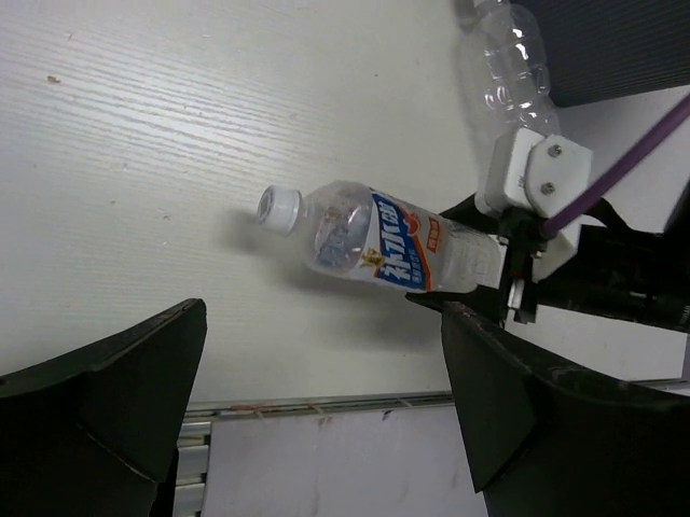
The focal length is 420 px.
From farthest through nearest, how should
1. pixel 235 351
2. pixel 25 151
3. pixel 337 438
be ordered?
1. pixel 337 438
2. pixel 235 351
3. pixel 25 151

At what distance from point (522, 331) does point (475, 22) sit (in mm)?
322

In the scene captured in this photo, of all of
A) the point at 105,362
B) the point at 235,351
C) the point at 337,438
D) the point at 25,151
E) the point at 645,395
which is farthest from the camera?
the point at 337,438

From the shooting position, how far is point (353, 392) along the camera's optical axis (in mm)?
375

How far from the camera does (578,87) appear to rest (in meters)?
0.428

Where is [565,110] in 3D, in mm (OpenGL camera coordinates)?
(260, 174, -477)

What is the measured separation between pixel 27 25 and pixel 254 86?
0.454 ft

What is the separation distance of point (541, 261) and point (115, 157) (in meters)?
0.272

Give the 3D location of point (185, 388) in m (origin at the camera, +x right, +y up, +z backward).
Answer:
(-0.047, -0.039, -0.132)

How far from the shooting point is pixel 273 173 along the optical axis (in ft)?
1.065

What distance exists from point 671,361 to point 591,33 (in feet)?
1.696

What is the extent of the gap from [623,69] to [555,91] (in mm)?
71

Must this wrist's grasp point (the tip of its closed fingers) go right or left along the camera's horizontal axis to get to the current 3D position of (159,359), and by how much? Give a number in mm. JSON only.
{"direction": "left", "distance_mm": 42}

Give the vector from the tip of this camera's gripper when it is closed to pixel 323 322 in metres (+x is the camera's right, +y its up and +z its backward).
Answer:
(-0.005, -0.033, -0.206)

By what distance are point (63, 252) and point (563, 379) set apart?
0.287 metres

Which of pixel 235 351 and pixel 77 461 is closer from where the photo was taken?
pixel 77 461

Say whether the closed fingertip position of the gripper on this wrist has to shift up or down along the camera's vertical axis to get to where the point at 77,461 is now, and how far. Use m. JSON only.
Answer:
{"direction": "down", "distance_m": 0.021}

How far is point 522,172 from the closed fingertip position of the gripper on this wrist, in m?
0.120

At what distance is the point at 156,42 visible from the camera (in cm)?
28.0

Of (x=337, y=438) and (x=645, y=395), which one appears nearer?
(x=645, y=395)

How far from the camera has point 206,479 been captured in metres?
0.318

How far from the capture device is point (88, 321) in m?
0.275

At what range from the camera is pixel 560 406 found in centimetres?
6.9

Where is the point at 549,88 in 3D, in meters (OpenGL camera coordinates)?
(0.209, 0.171, -0.411)

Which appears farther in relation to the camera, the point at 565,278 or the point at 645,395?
the point at 565,278

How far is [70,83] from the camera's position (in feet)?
0.851

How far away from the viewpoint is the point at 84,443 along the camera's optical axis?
0.264 ft
